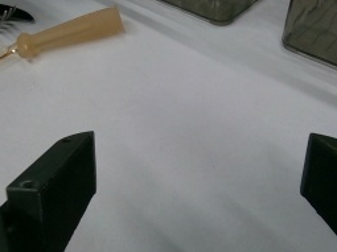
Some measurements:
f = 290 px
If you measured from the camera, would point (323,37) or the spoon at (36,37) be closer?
Point (323,37) is the nearer one.
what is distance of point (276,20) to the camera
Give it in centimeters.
Looks like 21.0 cm.
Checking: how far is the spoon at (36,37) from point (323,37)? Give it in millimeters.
About 193 mm apart.
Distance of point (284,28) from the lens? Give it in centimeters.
Maybe 18.4 cm.
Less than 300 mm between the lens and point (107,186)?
Yes.
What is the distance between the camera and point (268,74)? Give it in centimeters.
Roughly 17.6 cm.
